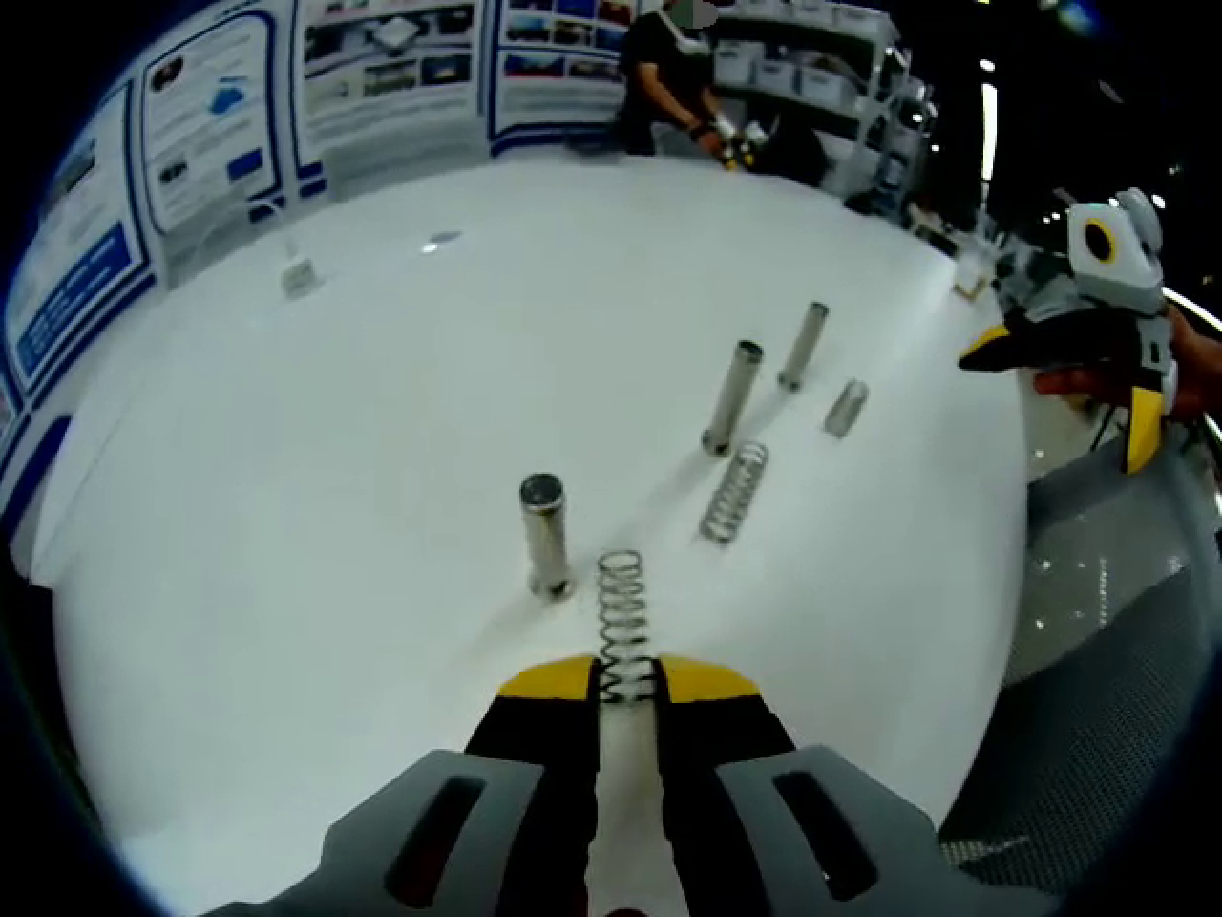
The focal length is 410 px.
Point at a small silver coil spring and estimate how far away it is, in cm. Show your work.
Location: (621, 568)
Opposite edges: (600, 627), (646, 626)
Size in the image = sqrt((646 - 600)^2 + (627 - 626)^2) = 46 px
Physical size: about 1.6 cm
Depth = focal length * physical size / size in the image = 410 * 1.6 / 46 = 14.3 cm
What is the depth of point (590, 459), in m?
0.18
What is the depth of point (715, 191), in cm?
67.6
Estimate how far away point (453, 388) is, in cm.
20.8
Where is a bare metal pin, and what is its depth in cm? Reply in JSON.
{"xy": [749, 354], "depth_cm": 15.1}
